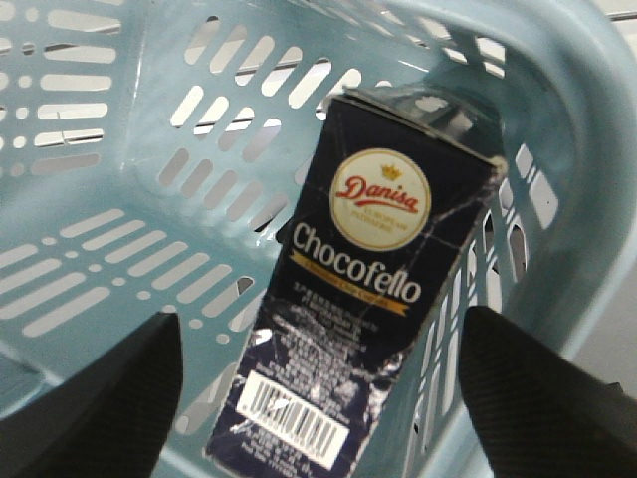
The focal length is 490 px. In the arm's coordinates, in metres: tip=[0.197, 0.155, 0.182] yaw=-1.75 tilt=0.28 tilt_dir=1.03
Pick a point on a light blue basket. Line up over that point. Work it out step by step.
Light blue basket: at (160, 124)
Going straight down, the gripper lands at: (325, 334)
Gap right in the picture ≈ -0.153 m
Gap up in the picture ≈ 0.036 m
Picture right, in the arm's axes = (cos(yaw), sin(yaw)) = (cos(-1.75), sin(-1.75)) = (-0.178, -0.984)
Picture up, in the arm's axes = (-sin(yaw), cos(yaw)) = (0.984, -0.178)
Move = gap right · picture right + gap up · picture up = -0.153 · (-0.178, -0.984) + 0.036 · (0.984, -0.178) = (0.063, 0.144) m
Target = tip + move = (0.197, 0.155) + (0.063, 0.144) = (0.260, 0.299) m
Length of the move = √(0.063² + 0.144²) = 0.157 m
Lined up already (within 0.02 m)? 0.157 ≥ 0.02, so no
